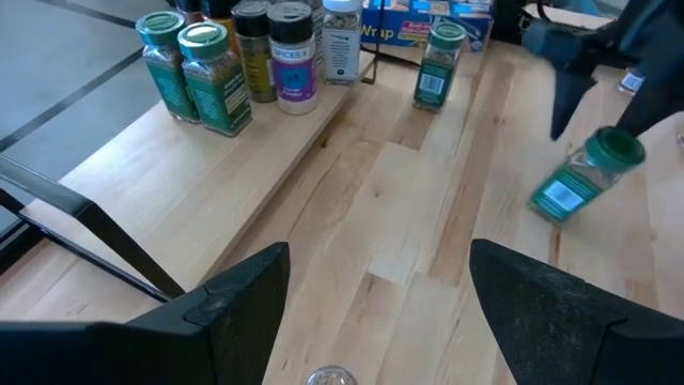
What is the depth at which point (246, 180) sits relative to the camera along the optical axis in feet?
1.148

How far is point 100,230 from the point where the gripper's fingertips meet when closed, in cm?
14.7

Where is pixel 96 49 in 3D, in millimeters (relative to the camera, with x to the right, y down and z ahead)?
(-1498, -881, 2070)

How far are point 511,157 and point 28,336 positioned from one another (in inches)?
18.70

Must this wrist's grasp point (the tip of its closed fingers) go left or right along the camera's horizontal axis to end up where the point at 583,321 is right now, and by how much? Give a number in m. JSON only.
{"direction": "right", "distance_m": 0.033}

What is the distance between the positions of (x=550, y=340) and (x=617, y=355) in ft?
0.051

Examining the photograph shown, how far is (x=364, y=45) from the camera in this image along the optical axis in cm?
59.2

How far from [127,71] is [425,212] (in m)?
2.174

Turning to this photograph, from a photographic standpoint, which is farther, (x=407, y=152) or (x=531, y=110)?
(x=531, y=110)

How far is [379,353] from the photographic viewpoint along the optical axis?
11.57 inches

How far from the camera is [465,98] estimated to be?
508mm

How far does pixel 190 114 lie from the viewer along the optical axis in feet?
1.260

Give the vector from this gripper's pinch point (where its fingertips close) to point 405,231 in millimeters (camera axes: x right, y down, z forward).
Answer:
(55, 19, 258)

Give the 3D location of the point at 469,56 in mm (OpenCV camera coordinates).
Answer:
(211, -234, 579)

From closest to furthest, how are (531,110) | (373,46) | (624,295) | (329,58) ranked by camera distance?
(624,295) → (329,58) → (531,110) → (373,46)

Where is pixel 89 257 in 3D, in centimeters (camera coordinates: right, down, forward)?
(-25.1, 6.1, 33.7)

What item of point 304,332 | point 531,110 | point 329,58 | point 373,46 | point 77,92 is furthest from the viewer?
point 77,92

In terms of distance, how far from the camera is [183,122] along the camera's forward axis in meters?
0.398

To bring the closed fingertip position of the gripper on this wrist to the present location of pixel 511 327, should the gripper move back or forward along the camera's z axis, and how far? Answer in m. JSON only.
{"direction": "back", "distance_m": 0.026}

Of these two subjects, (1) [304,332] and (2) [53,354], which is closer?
(2) [53,354]

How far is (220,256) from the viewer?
30.0cm

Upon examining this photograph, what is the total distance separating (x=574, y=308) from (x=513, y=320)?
2.1 cm

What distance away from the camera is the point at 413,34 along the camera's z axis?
577 millimetres

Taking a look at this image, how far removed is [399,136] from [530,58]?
0.313 m

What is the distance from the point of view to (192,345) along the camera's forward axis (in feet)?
0.175

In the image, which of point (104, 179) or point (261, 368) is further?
point (104, 179)

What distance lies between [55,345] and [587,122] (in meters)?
0.594
